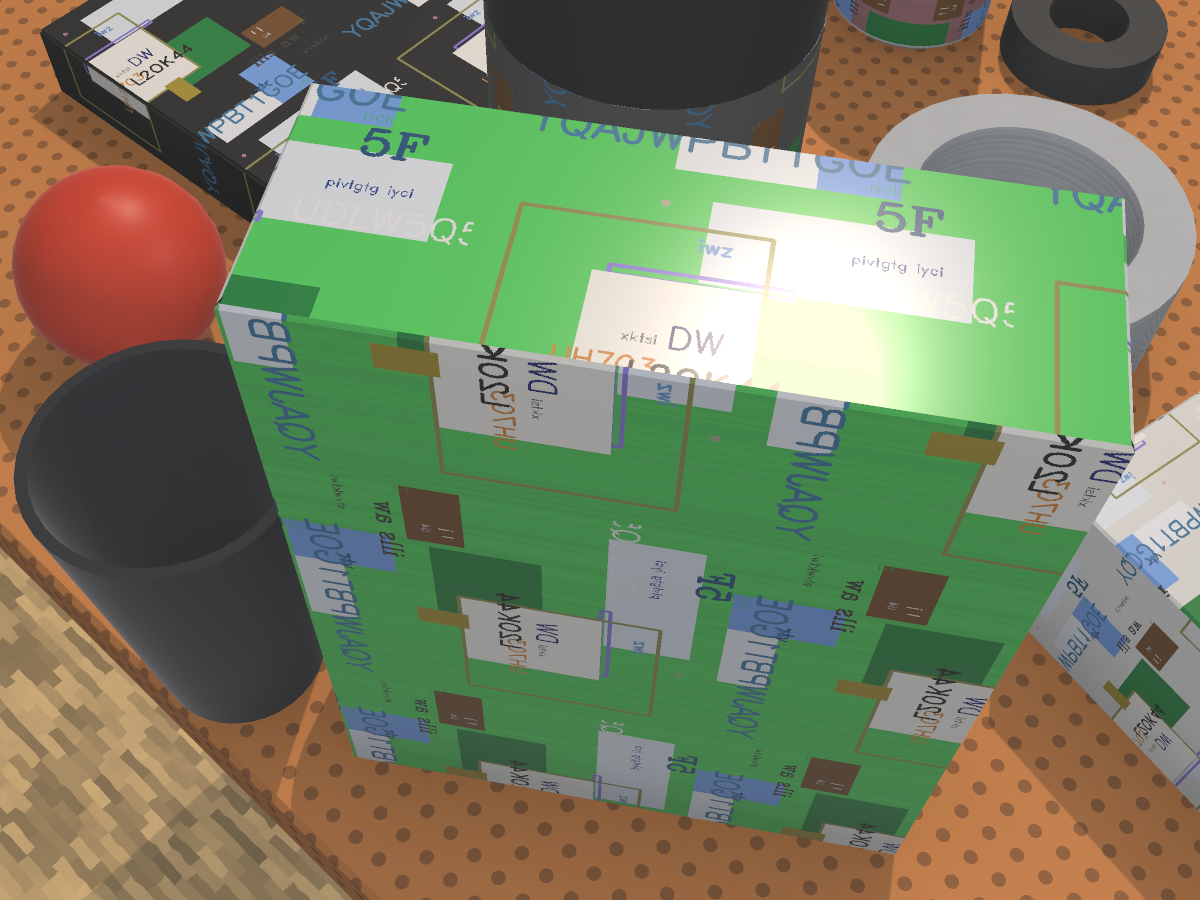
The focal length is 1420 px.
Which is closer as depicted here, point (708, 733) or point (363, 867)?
point (708, 733)

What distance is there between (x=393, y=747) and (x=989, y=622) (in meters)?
0.184

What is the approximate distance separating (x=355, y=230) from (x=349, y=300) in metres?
0.016

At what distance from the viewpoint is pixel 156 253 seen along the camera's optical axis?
0.440m

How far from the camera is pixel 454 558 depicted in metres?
0.300

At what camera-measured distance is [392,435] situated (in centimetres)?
26.5

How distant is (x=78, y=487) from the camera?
364 mm

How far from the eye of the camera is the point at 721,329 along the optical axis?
0.793 feet

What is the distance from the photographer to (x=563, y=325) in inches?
9.51

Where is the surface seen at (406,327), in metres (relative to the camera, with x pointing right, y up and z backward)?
(-0.033, 0.021, -0.240)

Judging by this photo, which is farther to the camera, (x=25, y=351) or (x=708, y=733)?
(x=25, y=351)

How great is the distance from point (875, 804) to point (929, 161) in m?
0.229

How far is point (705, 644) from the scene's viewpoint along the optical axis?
31.2cm

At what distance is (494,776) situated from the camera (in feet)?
1.317

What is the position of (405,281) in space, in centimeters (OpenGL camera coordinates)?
(-3.4, 2.9, -24.6)

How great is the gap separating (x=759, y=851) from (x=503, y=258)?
8.49 inches

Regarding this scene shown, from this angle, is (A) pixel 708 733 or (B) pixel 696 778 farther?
(B) pixel 696 778
